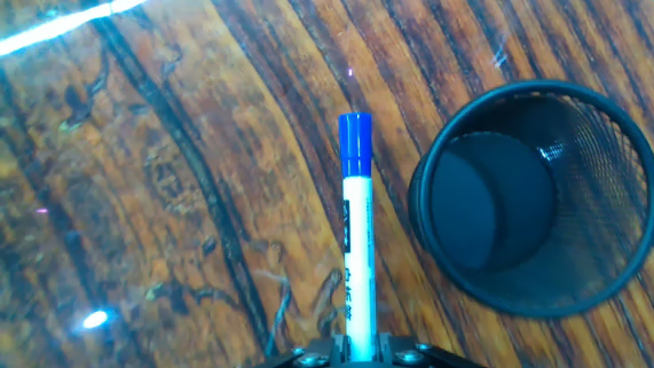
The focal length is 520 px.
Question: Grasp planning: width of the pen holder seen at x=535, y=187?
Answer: 88 millimeters

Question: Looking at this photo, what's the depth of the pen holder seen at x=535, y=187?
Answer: 284 millimeters

